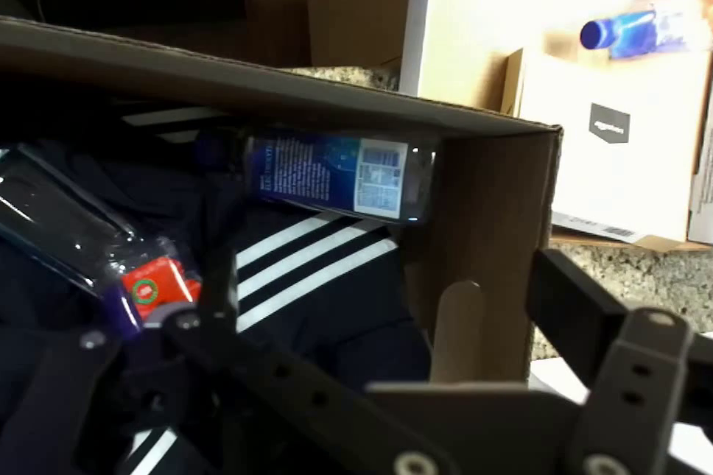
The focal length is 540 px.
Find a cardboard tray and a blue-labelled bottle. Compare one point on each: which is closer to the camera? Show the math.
Cardboard tray: at (487, 9), depth ≈ 56.3 cm
Blue-labelled bottle: at (330, 172), depth ≈ 36.6 cm
Depths: 36.6 < 56.3
Answer: blue-labelled bottle
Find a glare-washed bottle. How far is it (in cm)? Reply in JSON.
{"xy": [665, 28], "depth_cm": 59.1}
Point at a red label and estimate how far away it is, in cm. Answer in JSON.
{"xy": [161, 283], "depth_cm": 35.5}
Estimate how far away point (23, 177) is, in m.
0.370
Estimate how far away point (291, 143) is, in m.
0.367
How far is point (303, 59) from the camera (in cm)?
137.0
